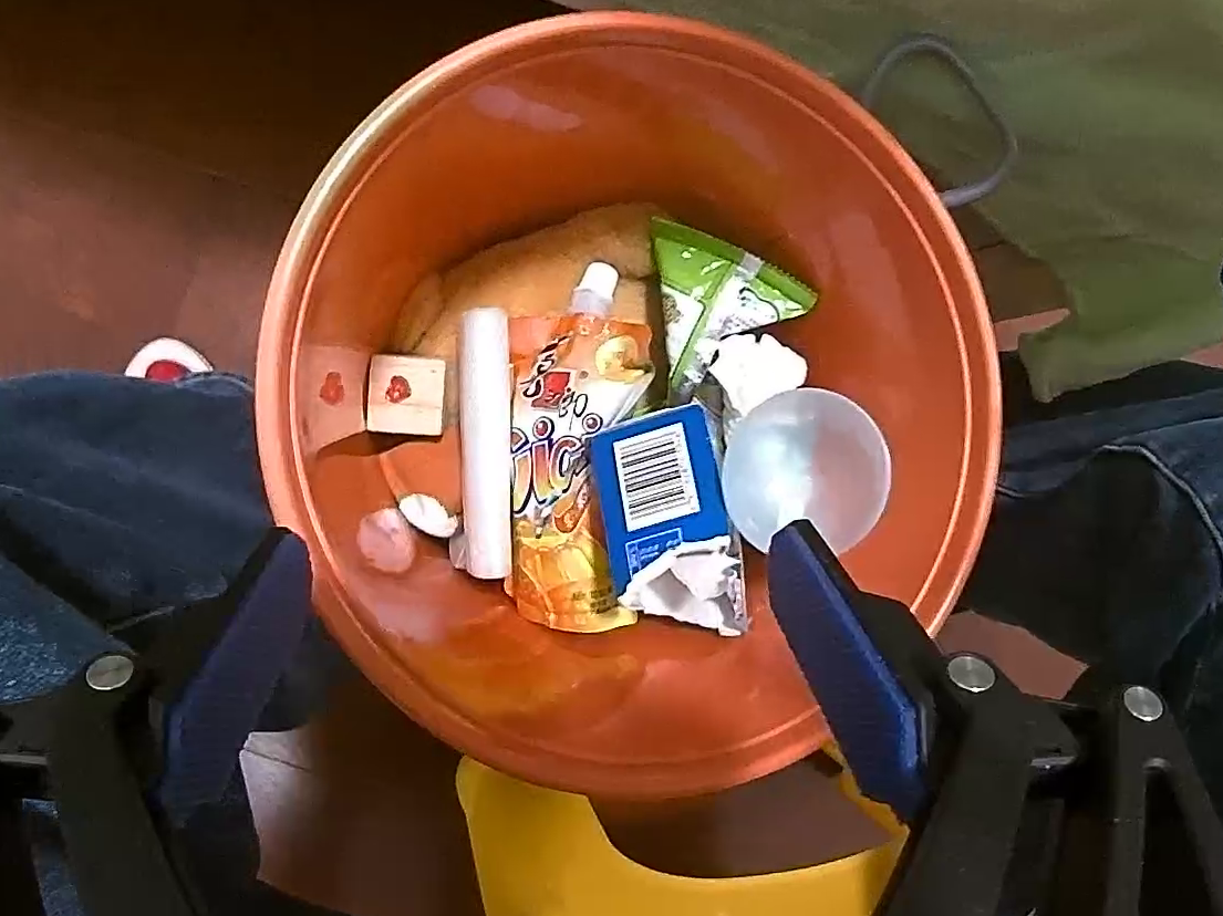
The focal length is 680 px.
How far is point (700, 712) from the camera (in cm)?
21.2
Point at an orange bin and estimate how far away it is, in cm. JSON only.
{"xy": [540, 123], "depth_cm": 23.7}
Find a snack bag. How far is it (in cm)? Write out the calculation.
Position in the image: (590, 373)
Endpoints: (575, 632), (584, 278)
Apparent size = √((584 − 575)² + (632 − 278)²) = 354 px
Real size ≈ 15.7 cm
Distance from the camera = focal length × real size ÷ apparent size = 680 × 15.7 ÷ 354 = 30.2 cm
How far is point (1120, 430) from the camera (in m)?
0.227
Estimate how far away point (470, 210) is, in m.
0.298
